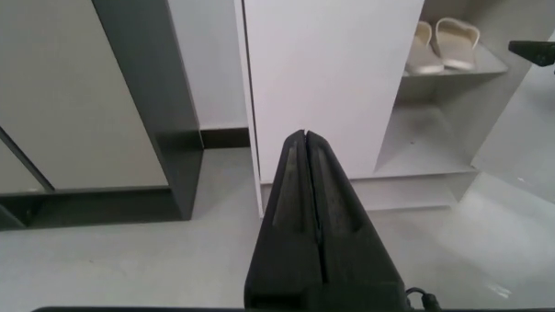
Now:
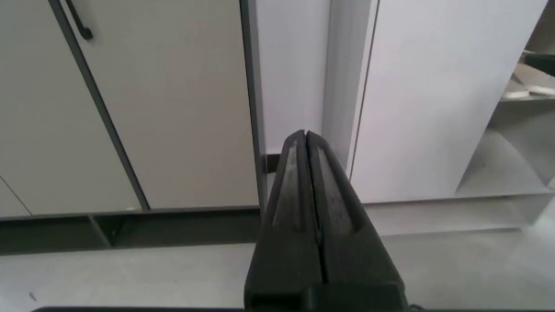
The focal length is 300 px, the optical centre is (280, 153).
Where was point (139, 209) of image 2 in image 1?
[42, 190]
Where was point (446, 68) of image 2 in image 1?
[333, 39]
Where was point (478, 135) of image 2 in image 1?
[386, 112]
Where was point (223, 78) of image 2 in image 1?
[83, 53]
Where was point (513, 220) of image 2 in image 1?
[444, 198]
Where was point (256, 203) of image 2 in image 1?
[165, 183]
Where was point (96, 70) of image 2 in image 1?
out of view
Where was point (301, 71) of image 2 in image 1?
[220, 42]
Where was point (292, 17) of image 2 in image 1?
out of view
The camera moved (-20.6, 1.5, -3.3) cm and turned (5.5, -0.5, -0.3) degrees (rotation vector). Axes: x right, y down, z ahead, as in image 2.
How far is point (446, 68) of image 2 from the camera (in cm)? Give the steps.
Match in image 1: (333, 39)
Lens distortion: small
Without the rotation = (333, 39) rotated by (-5.5, 0.5, 0.3) degrees = (335, 71)
Parallax in x = 335 - 446 = -111 px
Pixels from centre = 335 - 280 = 55 px
Depth = (focal length * move right - pixels from centre * move ahead) / parallax = (300 * (-20.6) - 55 * (-3.3)) / (-111) = (-6180 - (-181.5)) / (-111) = -5998.5 / (-111) = 54.0 cm
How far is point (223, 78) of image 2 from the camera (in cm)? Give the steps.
Match in image 1: (83, 53)
Lens distortion: small
Without the rotation = (83, 53) rotated by (-5.5, 0.5, 0.3) degrees = (92, 84)
Parallax in x = 92 - 223 = -131 px
Pixels from centre = 92 - 280 = -188 px
Depth = (focal length * move right - pixels from centre * move ahead) / parallax = (300 * (-20.6) - (-188) * (-3.3)) / (-131) = (-6180 - 620.4) / (-131) = -6800.4 / (-131) = 51.9 cm
